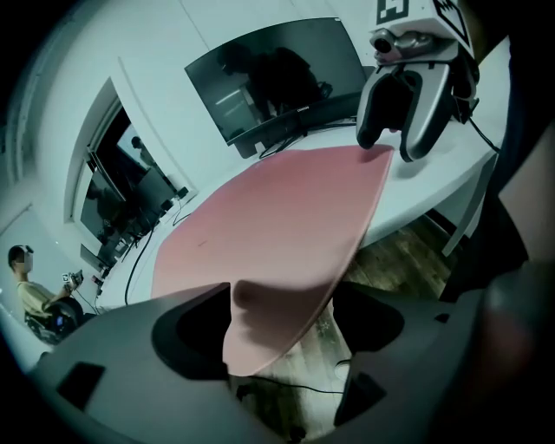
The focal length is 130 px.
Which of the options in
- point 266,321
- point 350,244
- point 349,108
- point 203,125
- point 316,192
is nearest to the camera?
point 266,321

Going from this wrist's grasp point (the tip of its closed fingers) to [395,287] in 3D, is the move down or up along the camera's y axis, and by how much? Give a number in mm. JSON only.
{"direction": "down", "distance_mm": 310}

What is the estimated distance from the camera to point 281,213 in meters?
0.129

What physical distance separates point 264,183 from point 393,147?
0.225 metres

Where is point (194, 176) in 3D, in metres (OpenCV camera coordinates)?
(-0.493, -0.259, 0.662)

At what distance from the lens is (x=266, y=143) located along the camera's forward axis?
534mm

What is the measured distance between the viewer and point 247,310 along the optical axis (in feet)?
0.279

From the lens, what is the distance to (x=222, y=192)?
0.870 ft

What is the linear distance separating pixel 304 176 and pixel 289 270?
11.4 centimetres

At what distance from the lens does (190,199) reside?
0.562m

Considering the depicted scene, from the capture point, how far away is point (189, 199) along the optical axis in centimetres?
56.0

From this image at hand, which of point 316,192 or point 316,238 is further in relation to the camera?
point 316,192

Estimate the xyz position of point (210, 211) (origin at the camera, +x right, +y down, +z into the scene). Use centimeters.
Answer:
(-11.9, -1.7, 20.9)

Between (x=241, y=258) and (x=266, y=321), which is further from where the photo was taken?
(x=241, y=258)

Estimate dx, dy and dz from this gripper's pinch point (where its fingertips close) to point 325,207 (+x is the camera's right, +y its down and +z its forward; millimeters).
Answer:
(34, -66, 6)

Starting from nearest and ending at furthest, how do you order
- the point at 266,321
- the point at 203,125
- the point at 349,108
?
the point at 266,321, the point at 349,108, the point at 203,125

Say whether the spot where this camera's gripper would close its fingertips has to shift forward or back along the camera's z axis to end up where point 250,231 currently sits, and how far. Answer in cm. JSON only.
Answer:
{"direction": "forward", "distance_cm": 2.0}

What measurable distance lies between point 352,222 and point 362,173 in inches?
2.55

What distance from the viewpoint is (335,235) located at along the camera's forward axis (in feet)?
0.326

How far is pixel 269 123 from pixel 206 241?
1.521 feet

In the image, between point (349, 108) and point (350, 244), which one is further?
point (349, 108)

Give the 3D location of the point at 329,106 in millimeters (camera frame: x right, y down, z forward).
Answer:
(213, -495, 437)

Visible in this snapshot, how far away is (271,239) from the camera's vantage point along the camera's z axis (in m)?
0.115

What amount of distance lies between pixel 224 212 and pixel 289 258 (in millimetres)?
122

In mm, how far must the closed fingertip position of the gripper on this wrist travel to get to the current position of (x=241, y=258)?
47

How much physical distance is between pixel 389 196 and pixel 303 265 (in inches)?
4.25

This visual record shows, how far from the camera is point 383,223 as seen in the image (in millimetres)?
94
